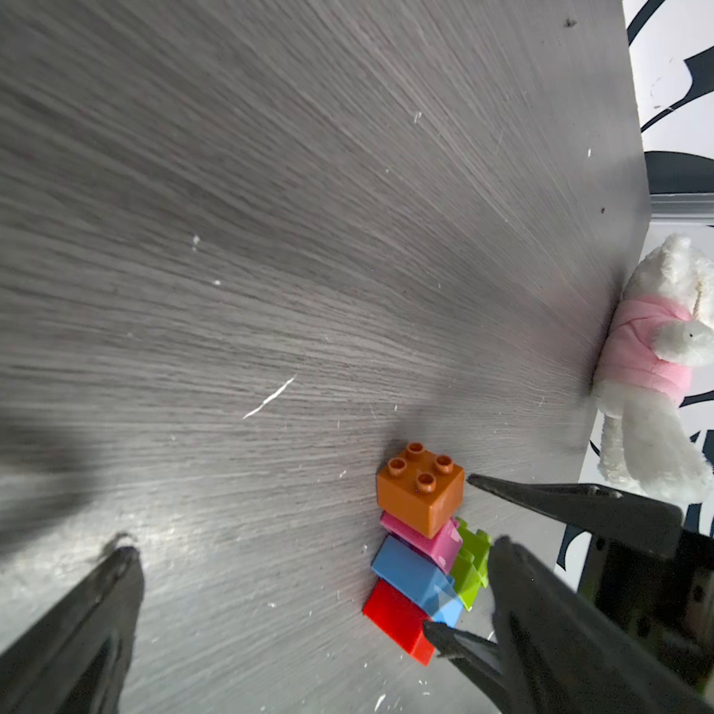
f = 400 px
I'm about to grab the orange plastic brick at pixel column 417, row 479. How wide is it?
3.7 centimetres
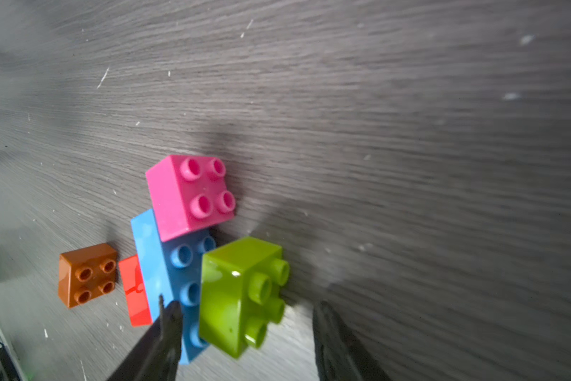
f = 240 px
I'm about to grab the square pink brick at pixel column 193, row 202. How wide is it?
3.4 centimetres
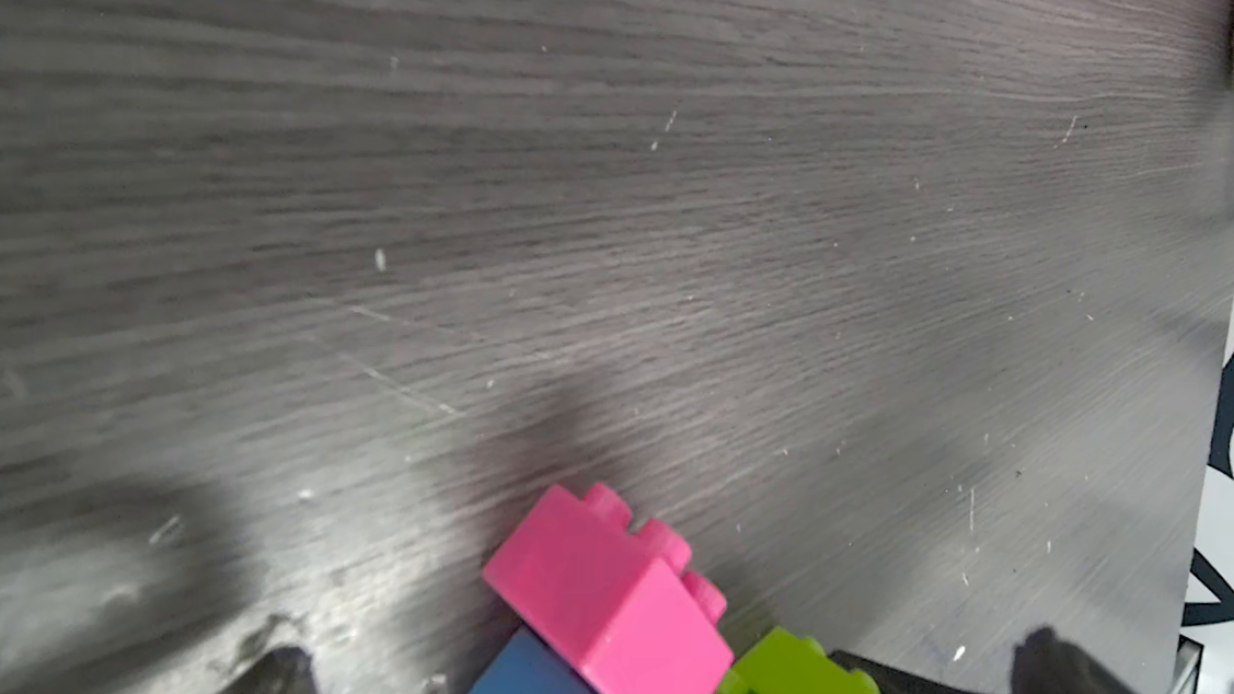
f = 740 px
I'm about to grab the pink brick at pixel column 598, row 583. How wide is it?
2.5 centimetres
